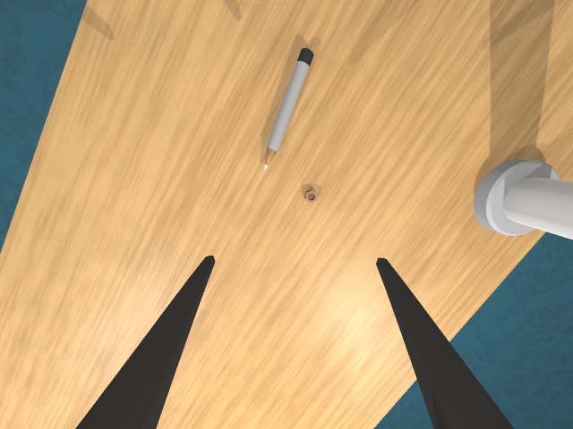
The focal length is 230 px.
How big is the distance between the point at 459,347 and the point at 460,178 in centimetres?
147.2

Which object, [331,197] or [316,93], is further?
[331,197]

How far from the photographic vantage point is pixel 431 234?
0.295 m

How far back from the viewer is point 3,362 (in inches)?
11.76

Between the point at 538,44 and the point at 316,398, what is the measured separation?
0.518 m

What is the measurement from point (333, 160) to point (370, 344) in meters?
0.265

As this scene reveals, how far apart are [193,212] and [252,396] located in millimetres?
286

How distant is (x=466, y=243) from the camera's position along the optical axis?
302 mm

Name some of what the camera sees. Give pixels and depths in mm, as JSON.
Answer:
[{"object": "marker", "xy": [288, 104], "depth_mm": 231}, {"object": "nut", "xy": [312, 199], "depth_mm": 266}]

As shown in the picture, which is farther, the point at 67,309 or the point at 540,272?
the point at 540,272

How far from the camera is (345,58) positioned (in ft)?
0.774

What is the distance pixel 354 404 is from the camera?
363mm

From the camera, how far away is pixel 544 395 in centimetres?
143.7

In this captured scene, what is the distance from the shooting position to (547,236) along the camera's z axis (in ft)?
3.738

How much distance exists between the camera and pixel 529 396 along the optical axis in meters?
1.430

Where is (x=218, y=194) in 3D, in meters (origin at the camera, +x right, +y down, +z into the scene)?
(-0.076, -0.023, 0.262)

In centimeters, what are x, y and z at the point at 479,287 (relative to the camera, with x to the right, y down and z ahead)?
(26.5, 10.0, 32.2)

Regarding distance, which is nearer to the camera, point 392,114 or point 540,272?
point 392,114
